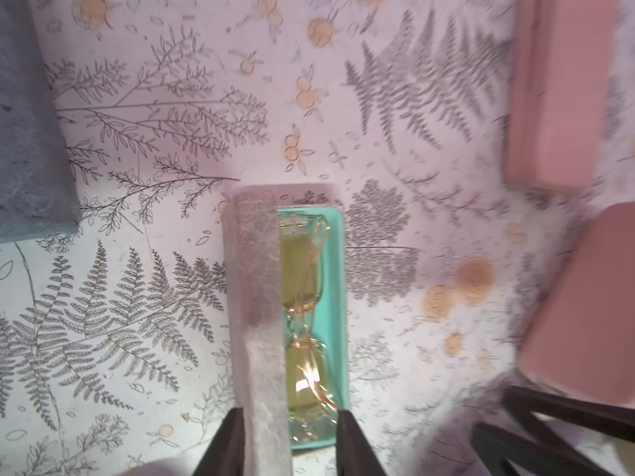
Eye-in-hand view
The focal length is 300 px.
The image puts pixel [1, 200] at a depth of 13cm.
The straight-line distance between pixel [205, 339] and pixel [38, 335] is 9cm.
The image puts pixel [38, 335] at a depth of 16cm.
